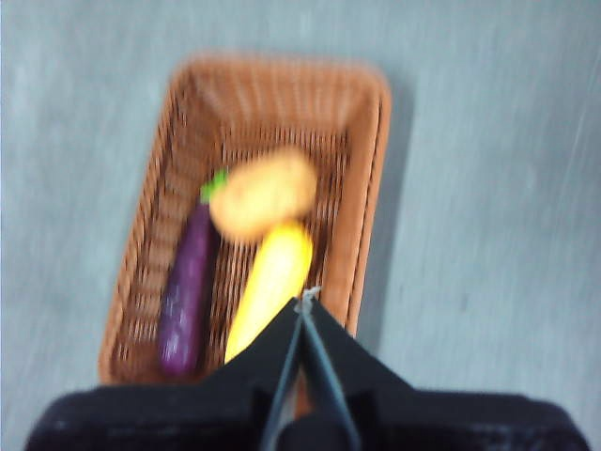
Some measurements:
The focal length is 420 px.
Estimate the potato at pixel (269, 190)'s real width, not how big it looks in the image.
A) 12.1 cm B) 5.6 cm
B)

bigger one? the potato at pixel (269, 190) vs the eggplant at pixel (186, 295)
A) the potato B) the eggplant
B)

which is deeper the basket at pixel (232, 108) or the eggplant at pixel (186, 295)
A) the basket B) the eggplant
A)

